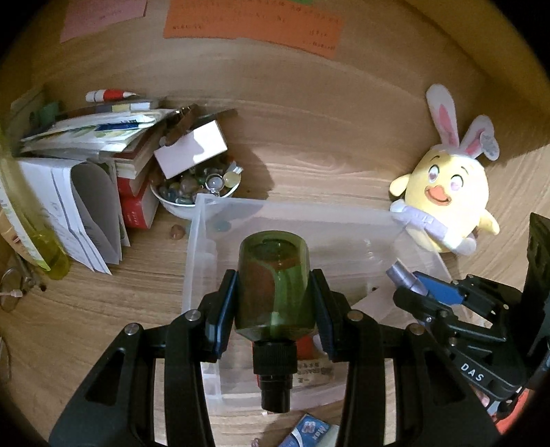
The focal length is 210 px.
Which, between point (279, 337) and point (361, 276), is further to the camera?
point (361, 276)

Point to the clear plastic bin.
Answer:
[296, 209]

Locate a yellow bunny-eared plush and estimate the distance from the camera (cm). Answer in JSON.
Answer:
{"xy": [447, 202], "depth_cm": 23.4}

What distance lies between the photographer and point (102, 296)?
15.5cm

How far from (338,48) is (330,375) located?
35.2cm

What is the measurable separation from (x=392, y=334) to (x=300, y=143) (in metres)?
0.27

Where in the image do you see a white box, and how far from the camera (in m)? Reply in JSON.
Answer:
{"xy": [190, 149], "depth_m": 0.191}

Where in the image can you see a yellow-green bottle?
(40, 254)

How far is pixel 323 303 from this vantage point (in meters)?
0.09

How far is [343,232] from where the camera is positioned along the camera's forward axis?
235 millimetres

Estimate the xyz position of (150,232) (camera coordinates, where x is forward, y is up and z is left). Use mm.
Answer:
(226, -11, 152)

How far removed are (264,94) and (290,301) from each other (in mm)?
238

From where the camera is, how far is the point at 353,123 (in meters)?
0.27

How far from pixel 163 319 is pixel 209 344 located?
0.13 metres

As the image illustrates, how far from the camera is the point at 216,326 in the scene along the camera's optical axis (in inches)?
2.89

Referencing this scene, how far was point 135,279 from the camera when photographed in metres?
0.18

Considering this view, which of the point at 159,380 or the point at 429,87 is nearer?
the point at 159,380

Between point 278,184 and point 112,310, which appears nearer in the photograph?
point 112,310

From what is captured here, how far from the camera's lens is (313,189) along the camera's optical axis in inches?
13.60

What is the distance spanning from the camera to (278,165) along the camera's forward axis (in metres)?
0.30

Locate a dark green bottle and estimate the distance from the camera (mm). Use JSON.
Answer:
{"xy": [275, 288], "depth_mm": 94}

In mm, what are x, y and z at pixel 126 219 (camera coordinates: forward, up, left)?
(194, 4, 165)
